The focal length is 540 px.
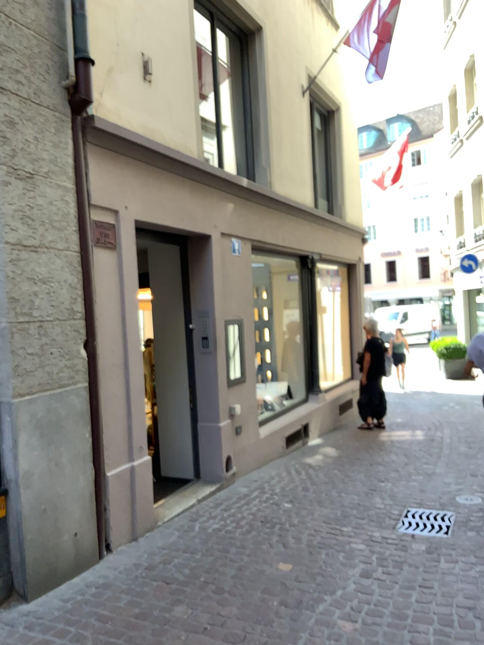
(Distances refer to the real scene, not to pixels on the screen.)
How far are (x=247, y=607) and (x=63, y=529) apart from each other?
1167 millimetres

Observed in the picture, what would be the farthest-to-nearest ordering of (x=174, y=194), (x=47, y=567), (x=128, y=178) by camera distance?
(x=174, y=194)
(x=128, y=178)
(x=47, y=567)

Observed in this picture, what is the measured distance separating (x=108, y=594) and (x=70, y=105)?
9.47 ft

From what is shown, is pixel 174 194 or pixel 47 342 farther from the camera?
pixel 174 194

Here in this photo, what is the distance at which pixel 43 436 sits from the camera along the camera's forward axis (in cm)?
307

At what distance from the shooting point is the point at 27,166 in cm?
306

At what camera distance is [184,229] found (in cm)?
462

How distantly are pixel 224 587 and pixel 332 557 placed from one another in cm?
79

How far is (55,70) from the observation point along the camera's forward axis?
3307 millimetres

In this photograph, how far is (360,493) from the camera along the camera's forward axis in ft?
15.9

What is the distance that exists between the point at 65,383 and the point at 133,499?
112 centimetres

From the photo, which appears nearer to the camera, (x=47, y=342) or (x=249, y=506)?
(x=47, y=342)

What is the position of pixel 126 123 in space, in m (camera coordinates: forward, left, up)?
(3.99, 0.86, 1.45)

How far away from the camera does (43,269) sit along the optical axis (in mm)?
3105

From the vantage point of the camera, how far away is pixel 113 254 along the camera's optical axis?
3.74 m

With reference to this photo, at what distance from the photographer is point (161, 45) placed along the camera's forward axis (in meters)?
4.43

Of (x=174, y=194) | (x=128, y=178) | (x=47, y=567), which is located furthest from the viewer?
(x=174, y=194)

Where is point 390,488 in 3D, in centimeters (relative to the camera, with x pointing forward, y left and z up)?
(498, -135, -154)

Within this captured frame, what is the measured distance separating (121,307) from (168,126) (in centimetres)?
170

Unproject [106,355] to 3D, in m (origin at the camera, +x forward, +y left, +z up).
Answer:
(3.64, 0.92, -0.23)

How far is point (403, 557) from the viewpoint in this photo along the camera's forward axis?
3.48 meters

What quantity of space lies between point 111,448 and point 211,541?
0.95 metres
